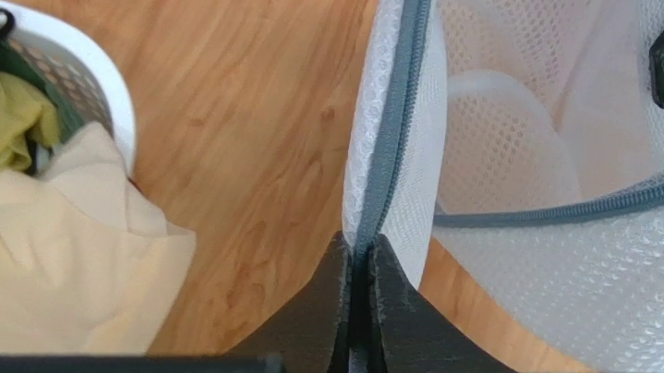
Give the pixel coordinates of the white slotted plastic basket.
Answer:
[99, 87]

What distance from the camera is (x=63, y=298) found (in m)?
0.24

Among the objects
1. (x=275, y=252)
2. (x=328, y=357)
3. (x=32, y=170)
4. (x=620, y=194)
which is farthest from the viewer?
(x=275, y=252)

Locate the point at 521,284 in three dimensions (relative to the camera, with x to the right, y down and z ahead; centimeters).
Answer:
(5.0, 2.6, 15.5)

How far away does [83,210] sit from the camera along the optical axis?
0.835 feet

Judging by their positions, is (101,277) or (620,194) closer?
(620,194)

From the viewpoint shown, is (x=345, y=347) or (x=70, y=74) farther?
(x=70, y=74)

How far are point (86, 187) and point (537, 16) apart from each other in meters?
0.20

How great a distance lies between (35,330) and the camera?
24.6 cm

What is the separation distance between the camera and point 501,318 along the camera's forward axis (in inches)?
14.10

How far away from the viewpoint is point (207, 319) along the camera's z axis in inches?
14.03

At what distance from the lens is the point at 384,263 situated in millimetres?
122

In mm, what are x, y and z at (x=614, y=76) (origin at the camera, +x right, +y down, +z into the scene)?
(66, -26, 136)

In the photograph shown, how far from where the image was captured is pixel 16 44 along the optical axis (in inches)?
12.23

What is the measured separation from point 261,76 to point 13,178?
171 millimetres

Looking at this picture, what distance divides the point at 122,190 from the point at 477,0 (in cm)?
16.4

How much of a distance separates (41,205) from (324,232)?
0.16 m

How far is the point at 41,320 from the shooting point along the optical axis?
0.810 feet
